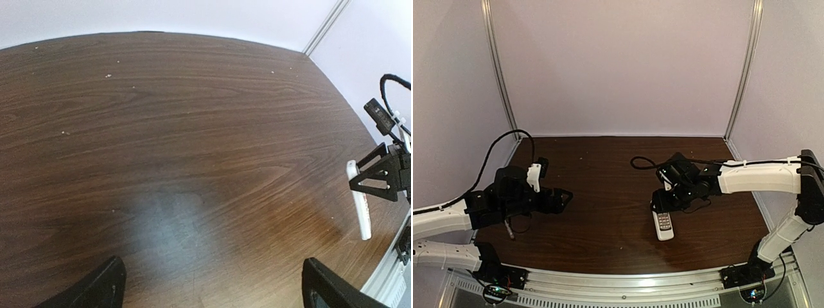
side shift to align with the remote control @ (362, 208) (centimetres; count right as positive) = +23.4
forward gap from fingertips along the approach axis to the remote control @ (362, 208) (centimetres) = 16.0
